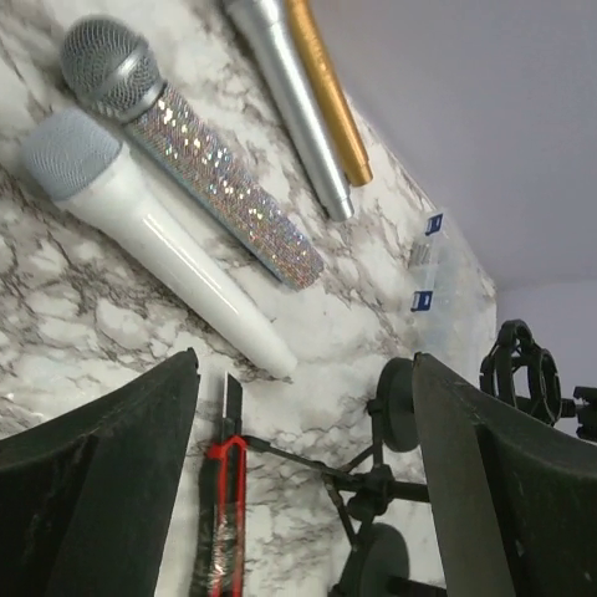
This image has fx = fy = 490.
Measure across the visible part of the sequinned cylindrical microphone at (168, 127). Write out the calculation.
Physical span ≈ 24.2 cm
Endpoints: (70, 28), (317, 276)
Span in pixels = √((317 - 70)² + (276 - 28)²) = 350 px
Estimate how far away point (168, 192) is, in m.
0.336
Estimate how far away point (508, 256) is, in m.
0.855
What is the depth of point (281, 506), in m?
0.398
